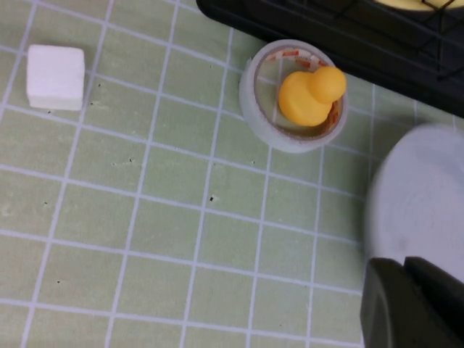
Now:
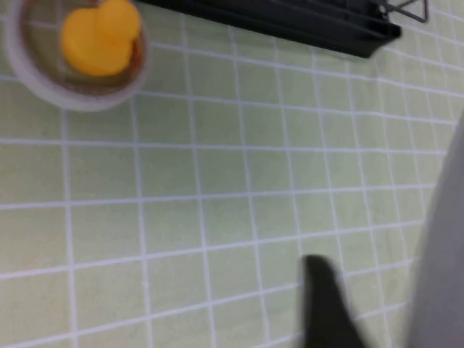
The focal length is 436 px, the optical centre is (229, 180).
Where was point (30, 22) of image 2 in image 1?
[258, 77]
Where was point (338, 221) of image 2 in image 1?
out of view
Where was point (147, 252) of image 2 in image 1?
[315, 280]
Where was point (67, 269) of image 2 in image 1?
[253, 275]
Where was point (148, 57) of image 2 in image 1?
[344, 116]
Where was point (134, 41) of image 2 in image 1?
[334, 102]
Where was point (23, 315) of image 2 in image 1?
[216, 302]
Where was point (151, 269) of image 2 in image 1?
[316, 296]
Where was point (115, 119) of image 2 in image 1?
[307, 162]
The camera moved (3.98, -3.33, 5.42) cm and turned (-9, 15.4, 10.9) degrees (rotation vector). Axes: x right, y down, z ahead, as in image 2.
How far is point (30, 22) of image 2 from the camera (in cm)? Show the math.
In image 1: (258, 77)
Lens distortion: small
Without the rotation = (258, 77) rotated by (9, -15.4, -10.9) degrees = (110, 5)
Disparity in x = 110 − 30 = 80 px
Pixels from centre = 110 − 229 = -119 px
Depth = (focal length × move right − pixels from centre × move ahead) ÷ disparity = (436 × 3.98 − (-119) × 5.42) ÷ 80 = (1735.28 − (-644.98)) ÷ 80 = 2380.26 ÷ 80 = 29.8 cm
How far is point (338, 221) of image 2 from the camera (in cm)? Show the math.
In image 1: out of view, so can't triangulate
Estimated depth ≈ 43.5 cm
